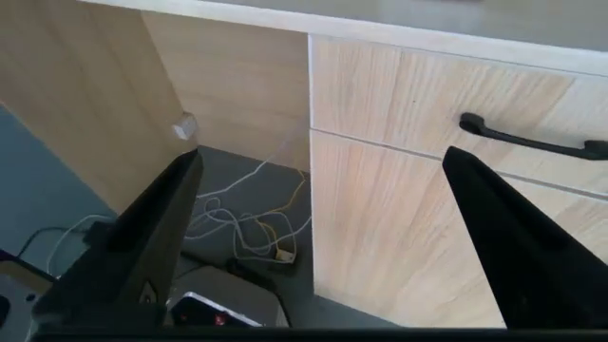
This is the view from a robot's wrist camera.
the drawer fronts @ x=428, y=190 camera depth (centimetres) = 43
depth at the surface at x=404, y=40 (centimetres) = 27
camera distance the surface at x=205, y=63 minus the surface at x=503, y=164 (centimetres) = 70
